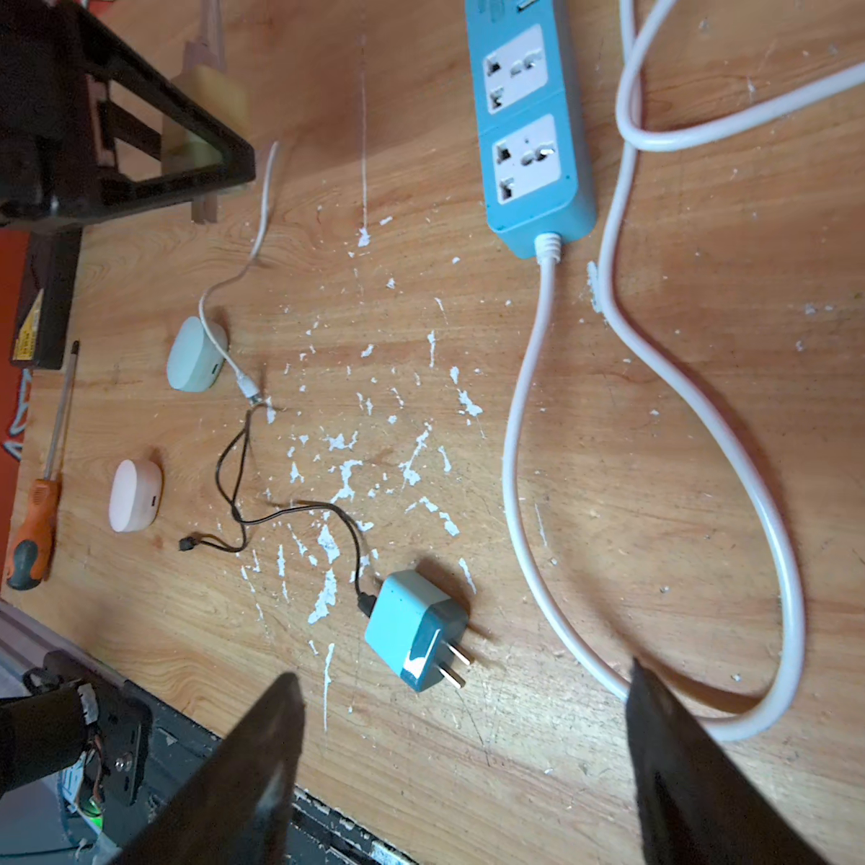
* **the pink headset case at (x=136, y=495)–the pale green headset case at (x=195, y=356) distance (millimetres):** 130
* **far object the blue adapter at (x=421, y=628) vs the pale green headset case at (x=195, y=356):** pale green headset case
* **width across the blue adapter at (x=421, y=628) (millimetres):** 52
